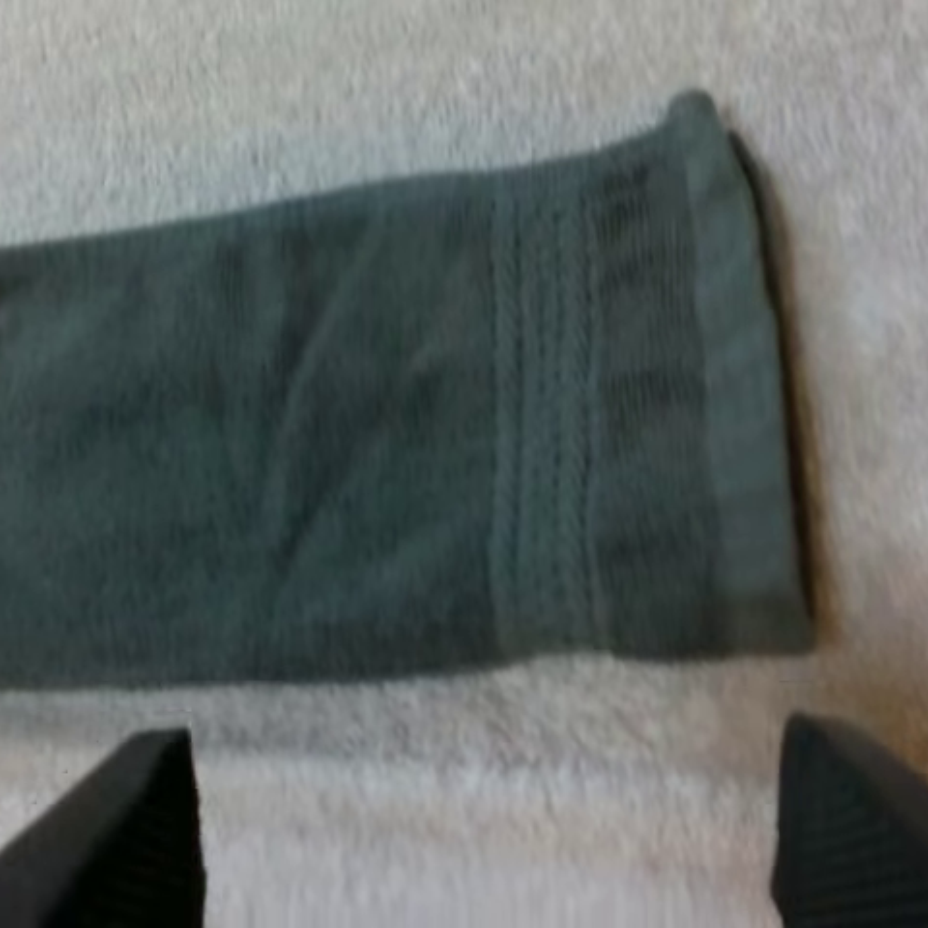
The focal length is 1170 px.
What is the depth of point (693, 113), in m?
0.299
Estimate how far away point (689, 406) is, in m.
0.286
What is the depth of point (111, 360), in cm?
35.9
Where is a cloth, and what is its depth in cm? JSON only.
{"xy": [432, 424], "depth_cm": 31.2}
